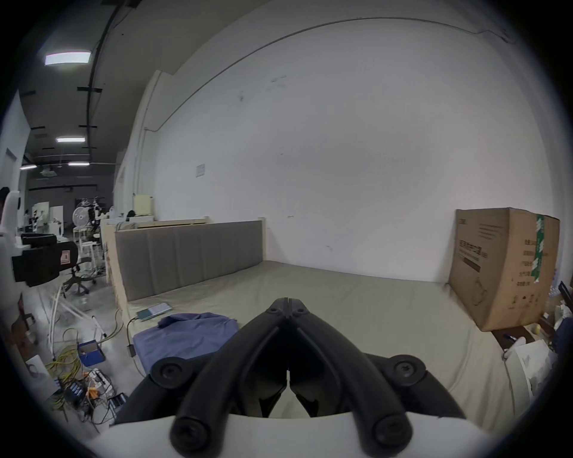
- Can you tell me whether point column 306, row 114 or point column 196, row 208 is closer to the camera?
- Point column 306, row 114
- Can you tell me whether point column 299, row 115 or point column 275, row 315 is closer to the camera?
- Point column 275, row 315
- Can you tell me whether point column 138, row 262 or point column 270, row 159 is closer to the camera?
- Point column 138, row 262
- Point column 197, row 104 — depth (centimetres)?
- ~221 centimeters
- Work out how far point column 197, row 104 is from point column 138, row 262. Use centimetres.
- ~297 centimeters
